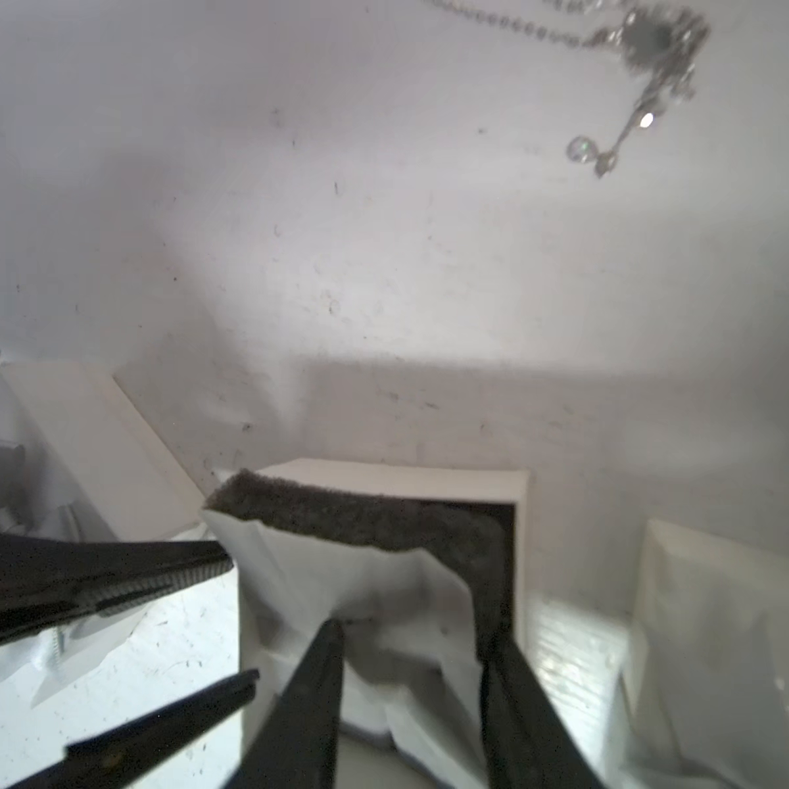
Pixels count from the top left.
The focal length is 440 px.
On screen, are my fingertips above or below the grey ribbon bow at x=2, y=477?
below
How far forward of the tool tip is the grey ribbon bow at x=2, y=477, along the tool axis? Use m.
0.043 m
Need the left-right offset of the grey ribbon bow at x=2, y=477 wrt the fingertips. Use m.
0.122 m left
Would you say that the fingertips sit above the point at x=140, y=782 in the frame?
yes
